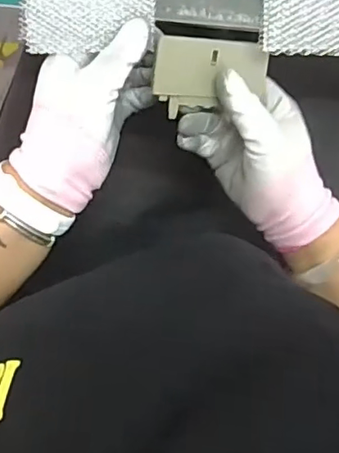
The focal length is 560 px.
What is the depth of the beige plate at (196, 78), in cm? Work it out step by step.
Opposite edges: (153, 77), (266, 77)
True size: about 8.0 cm
Apparent size = 266 - 153 = 113 px
Depth = focal length * true size / apparent size = 560 * 8.0 / 113 = 39.6 cm
